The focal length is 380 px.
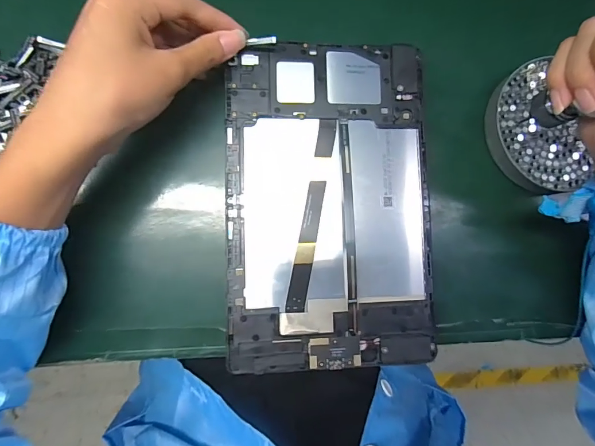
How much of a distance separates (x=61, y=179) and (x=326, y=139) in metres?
0.167

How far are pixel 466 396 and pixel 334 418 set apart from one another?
84.8 centimetres

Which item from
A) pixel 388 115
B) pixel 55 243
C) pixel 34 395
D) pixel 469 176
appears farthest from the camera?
pixel 34 395

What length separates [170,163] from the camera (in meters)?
0.315

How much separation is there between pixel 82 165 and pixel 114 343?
139 mm

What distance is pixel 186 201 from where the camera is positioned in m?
0.297

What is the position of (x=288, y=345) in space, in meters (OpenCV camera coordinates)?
(-0.005, 0.086, 0.270)

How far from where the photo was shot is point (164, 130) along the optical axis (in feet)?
1.011

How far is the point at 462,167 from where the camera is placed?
1.014 ft

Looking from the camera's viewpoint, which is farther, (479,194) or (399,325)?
(479,194)

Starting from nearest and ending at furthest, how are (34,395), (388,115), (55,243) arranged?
(55,243)
(388,115)
(34,395)

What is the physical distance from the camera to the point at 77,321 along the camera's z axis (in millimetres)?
301

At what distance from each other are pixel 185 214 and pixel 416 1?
26.4 centimetres

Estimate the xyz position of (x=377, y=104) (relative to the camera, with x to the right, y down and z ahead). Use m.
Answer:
(0.062, -0.092, 0.281)

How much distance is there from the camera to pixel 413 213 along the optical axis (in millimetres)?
277

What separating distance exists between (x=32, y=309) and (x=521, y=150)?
0.363m

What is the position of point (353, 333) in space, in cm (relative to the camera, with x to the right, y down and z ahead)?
(4.1, 7.9, 27.0)

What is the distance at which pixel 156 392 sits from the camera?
428mm

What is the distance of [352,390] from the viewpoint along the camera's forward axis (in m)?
0.427

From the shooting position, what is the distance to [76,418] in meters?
1.045

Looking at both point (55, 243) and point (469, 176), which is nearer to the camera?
point (55, 243)

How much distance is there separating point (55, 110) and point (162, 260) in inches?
5.20

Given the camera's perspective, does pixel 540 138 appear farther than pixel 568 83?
Yes
